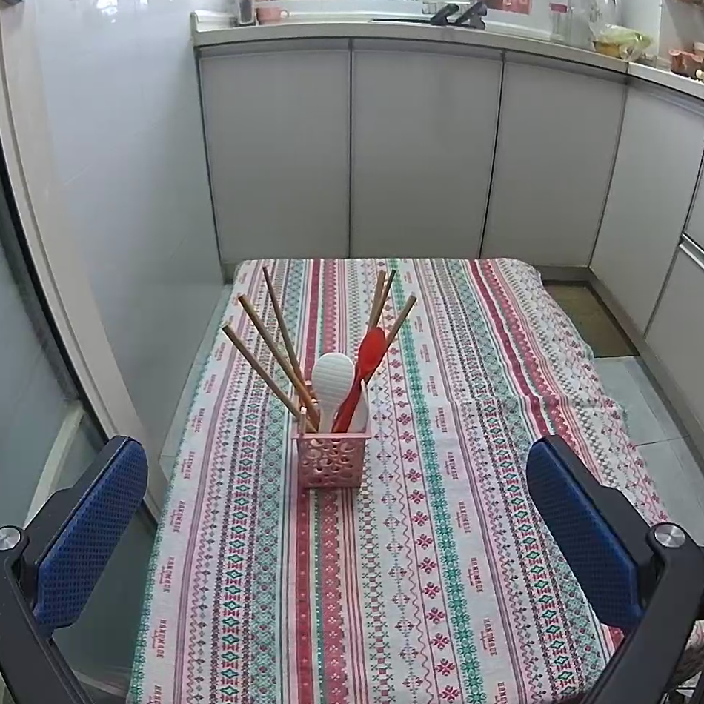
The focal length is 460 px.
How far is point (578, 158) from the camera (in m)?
1.160
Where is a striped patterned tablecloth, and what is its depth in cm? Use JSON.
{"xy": [427, 550], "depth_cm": 42.1}
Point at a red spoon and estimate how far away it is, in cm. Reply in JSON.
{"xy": [365, 366], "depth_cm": 45.1}
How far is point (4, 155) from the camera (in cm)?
27.0
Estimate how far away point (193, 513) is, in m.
0.447
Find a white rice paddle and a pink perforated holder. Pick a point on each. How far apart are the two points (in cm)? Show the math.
White rice paddle: pixel (331, 384), depth ≈ 46.5 cm
Pink perforated holder: pixel (329, 459), depth ≈ 45.7 cm
Gap in the image plane ≈ 7.9 cm
Depth gap = 46.5 - 45.7 = 0.8 cm
Distance = √(gap in the image plane² + depth gap²) = √(7.9² + 0.8²) = 7.9 cm
